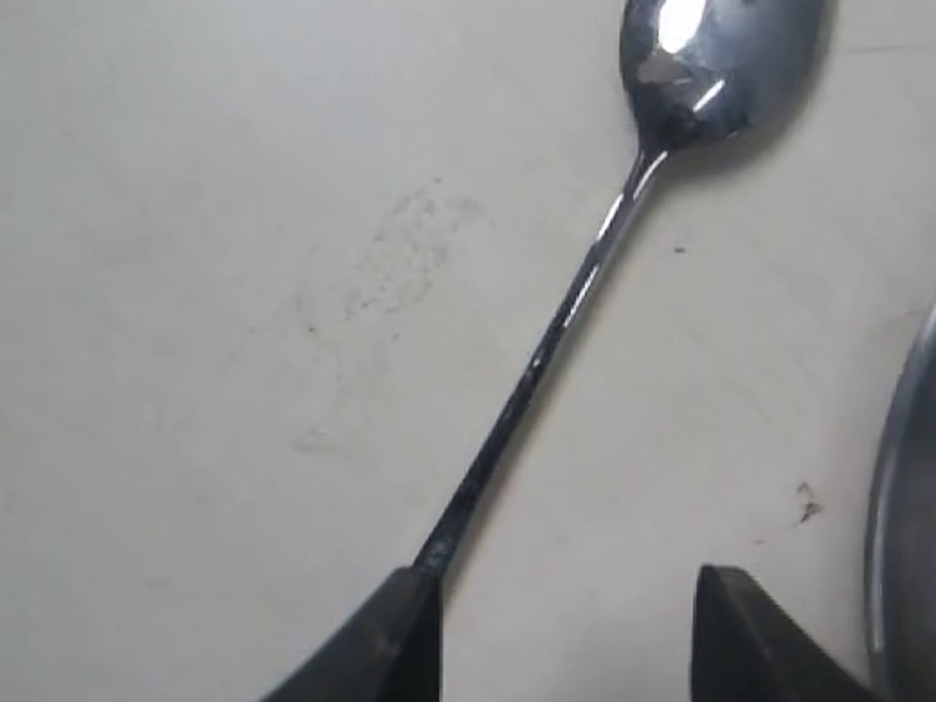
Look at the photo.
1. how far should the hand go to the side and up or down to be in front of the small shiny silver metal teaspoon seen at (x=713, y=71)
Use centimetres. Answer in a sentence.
It needs 3.0 cm right and 7.0 cm up.
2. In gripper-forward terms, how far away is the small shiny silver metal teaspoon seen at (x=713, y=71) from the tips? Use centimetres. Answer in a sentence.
That'd be 8.8 cm.
